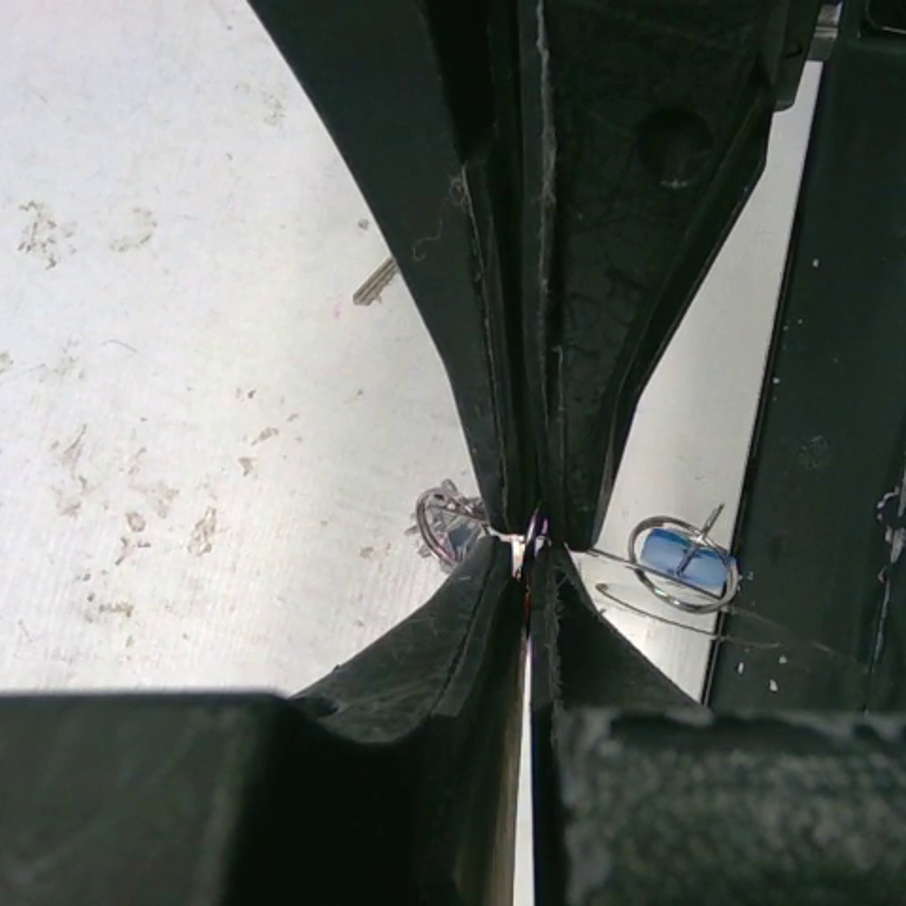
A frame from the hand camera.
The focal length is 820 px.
How far away along the pointing direction is the blue-tagged key at (667, 546) from the gripper fingertips? Answer in a sentence.
Projected onto the approach axis, the distance from the fingertips to the blue-tagged key at (667, 546) comes to 0.112 m.
Which way is the blue-tagged key at (667, 546) from the gripper, left or right? Answer in a sentence.
To center on the blue-tagged key at (667, 546), the arm must translate right.
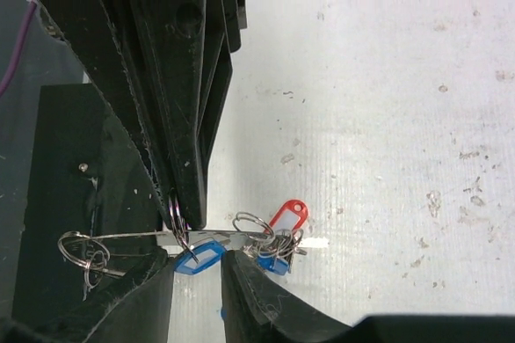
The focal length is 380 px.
How far away along the pointing direction is the blue tag at (276, 266) from the gripper fingertips? Answer in a sentence.
Projected onto the approach axis, the distance from the fingertips to the blue tag at (276, 266) comes to 0.085 m.
Which way is the red tag at (289, 219) from the gripper, left or right? Answer in a sentence.
To center on the red tag at (289, 219), the arm must translate right.
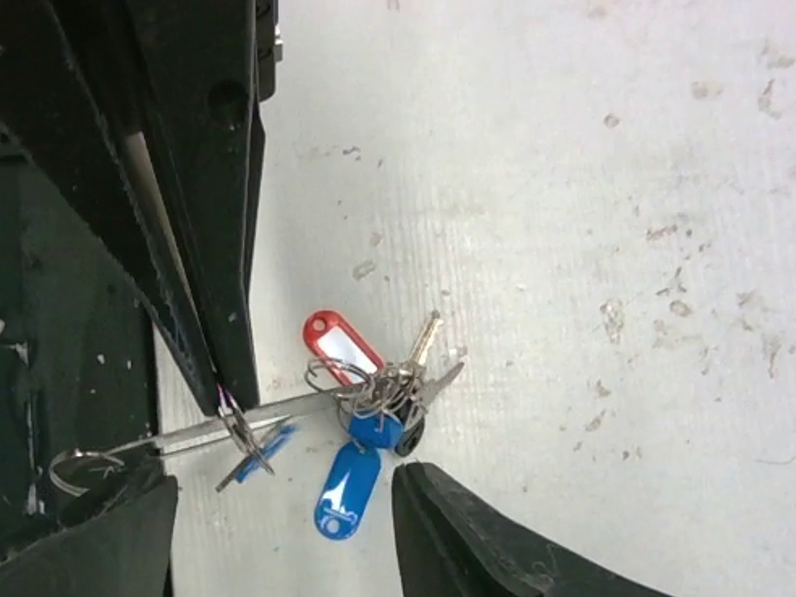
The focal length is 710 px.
How far away along the pointing direction is the blue tag at (353, 473) from the gripper fingertips? Answer in a sentence.
Projected onto the approach axis, the distance from the fingertips to the blue tag at (353, 473) comes to 0.100 m.
Which way is the blue tag at (353, 473) from the gripper, left or right? Answer in a sentence.
To center on the blue tag at (353, 473), the arm must translate right.
